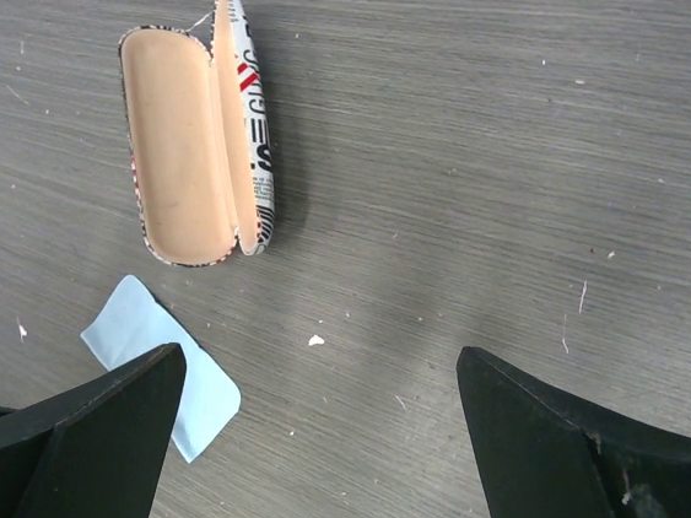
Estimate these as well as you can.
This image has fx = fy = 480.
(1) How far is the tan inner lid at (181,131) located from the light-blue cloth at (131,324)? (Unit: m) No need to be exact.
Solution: Around 0.15 meters.
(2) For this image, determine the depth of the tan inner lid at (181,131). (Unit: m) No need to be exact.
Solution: 0.31 meters or so.
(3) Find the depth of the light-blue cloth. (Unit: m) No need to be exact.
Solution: About 0.37 meters from the camera.
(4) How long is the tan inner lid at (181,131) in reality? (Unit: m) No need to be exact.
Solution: Around 0.15 meters long.
